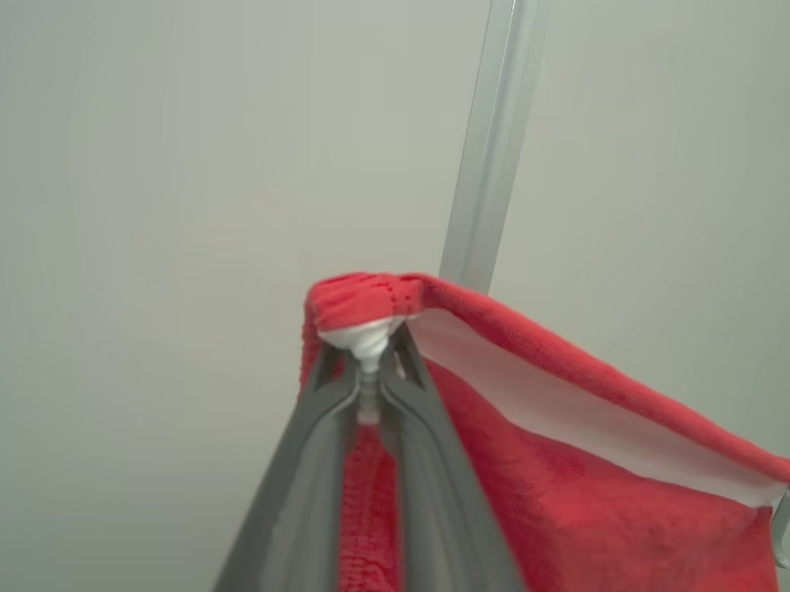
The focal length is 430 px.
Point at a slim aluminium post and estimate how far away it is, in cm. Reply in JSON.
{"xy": [488, 140], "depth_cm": 41.8}
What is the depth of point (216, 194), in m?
0.36
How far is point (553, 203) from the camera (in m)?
0.45
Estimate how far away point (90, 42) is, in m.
0.30
